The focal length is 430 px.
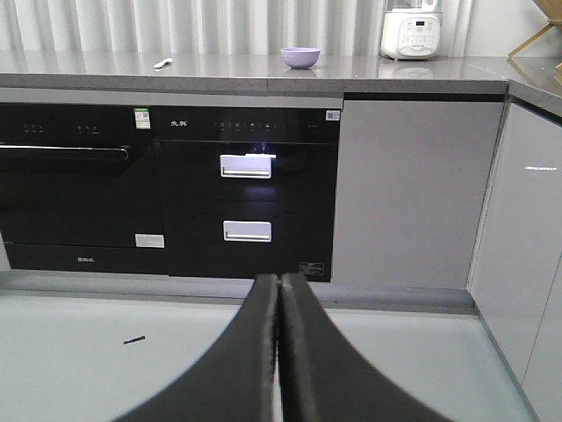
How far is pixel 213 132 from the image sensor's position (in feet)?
4.485

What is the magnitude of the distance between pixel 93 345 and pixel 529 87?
4.877 feet

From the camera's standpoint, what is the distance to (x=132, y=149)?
1406mm

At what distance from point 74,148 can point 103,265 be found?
0.438 meters

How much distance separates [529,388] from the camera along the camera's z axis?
1077mm

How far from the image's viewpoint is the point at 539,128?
1.071 metres

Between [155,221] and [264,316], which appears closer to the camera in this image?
[264,316]

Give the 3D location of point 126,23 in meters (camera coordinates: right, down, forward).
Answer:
(-0.655, -0.750, 1.886)

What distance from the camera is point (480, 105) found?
1.264 metres

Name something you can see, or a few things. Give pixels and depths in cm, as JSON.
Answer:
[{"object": "grey cabinet door", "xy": [414, 185], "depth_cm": 138.0}]

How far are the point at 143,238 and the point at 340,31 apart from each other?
1.154 metres

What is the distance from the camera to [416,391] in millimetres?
1274

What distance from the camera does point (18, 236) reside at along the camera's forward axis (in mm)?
1569

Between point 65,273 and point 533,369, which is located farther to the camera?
point 65,273

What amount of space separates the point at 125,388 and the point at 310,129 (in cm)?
92.9

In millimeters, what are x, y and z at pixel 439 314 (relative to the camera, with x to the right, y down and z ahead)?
(571, 413, 1562)

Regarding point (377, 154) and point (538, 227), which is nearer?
point (538, 227)

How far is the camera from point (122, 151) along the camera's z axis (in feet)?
4.533
